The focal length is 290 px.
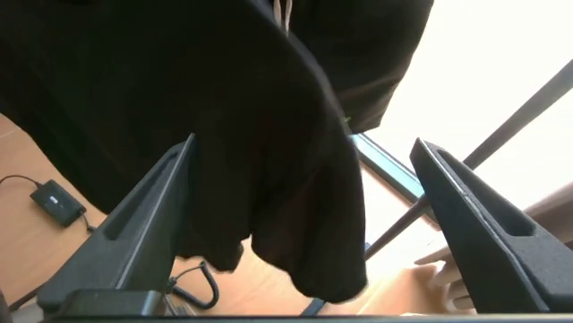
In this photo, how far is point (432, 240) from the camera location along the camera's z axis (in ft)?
3.815

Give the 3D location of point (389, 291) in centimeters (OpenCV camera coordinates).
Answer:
(39.9, 49.3, 110.1)

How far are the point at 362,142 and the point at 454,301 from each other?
724mm

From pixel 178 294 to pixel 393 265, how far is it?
0.823m

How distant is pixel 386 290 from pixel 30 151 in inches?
65.24

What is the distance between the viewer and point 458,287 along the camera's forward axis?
3.358 ft

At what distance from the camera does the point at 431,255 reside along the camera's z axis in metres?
1.099

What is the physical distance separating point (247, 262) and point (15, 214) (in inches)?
38.00

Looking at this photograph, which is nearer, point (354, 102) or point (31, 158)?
point (354, 102)

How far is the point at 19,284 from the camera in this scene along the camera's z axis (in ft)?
3.368

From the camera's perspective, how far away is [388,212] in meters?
1.214

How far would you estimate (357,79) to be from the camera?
532 mm

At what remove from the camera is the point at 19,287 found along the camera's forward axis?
1021mm

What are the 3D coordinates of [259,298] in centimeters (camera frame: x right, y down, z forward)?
(-9.6, 49.2, 104.1)

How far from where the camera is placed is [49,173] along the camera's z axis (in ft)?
4.106

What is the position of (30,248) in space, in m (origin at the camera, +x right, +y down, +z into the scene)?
(-0.979, 0.329, 1.092)

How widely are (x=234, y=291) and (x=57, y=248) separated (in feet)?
2.308

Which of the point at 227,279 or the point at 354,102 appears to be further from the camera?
the point at 227,279

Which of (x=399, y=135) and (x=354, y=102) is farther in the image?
(x=399, y=135)

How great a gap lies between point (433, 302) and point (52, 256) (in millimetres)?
1460

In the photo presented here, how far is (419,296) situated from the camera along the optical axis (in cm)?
109.7
